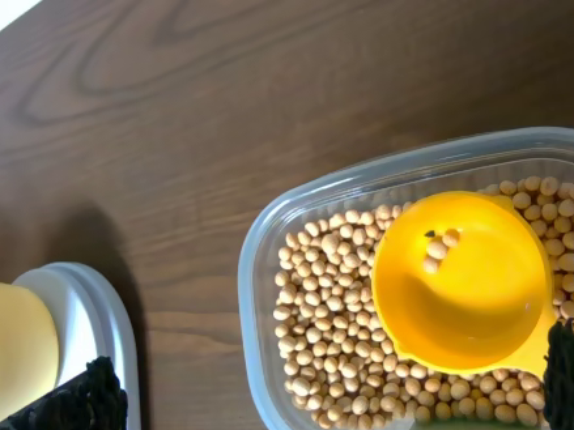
For a 20 cm opening, is the yellow scoop narrow enough? True or false?
true
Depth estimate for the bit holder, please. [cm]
There isn't a bit holder in this view.
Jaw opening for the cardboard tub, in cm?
This image doesn't seem to have a cardboard tub in it.
